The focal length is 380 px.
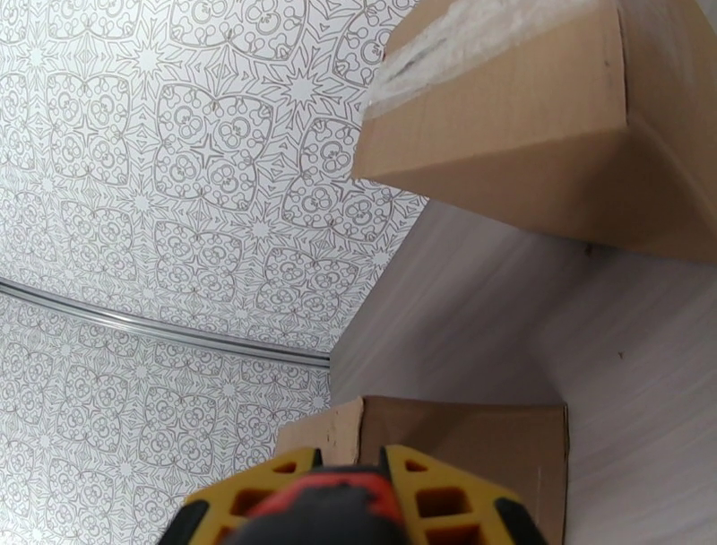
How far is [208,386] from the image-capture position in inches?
29.47

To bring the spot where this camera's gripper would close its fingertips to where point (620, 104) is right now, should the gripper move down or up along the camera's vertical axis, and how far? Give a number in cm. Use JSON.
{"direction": "up", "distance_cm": 8.8}

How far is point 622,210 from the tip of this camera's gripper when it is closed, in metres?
0.14

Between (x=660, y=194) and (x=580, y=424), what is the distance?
0.18 m

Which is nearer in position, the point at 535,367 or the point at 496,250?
the point at 535,367

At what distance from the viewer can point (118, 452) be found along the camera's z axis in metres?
0.57

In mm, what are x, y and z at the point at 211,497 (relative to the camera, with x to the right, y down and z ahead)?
(-29, 45, 61)

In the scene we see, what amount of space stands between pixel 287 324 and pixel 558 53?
0.76m

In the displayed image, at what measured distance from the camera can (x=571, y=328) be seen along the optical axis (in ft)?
0.78

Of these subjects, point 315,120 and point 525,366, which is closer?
point 525,366

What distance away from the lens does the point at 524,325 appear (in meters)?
0.29

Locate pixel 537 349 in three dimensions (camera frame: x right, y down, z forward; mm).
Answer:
(147, 60, 270)

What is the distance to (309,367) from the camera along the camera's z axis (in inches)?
34.32

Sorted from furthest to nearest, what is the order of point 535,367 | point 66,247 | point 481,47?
point 66,247 → point 535,367 → point 481,47

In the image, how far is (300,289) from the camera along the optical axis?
69.8 centimetres

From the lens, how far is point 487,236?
0.37m

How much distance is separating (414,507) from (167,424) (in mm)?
764

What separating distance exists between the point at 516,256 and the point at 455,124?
0.21 metres

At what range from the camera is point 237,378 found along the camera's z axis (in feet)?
2.58

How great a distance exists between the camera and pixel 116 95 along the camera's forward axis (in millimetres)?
384

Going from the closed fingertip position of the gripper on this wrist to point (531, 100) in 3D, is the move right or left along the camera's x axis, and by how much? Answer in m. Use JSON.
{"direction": "right", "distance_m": 0.051}

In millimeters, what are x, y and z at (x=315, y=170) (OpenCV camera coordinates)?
(-53, -142, 505)

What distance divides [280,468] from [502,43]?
148 mm

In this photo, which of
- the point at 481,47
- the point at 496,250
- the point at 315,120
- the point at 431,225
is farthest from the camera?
the point at 431,225

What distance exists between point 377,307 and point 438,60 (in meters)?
0.49

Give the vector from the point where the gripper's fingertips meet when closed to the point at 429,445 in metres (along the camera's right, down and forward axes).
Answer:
(0.038, 0.041, 0.091)

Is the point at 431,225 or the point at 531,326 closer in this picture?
the point at 531,326
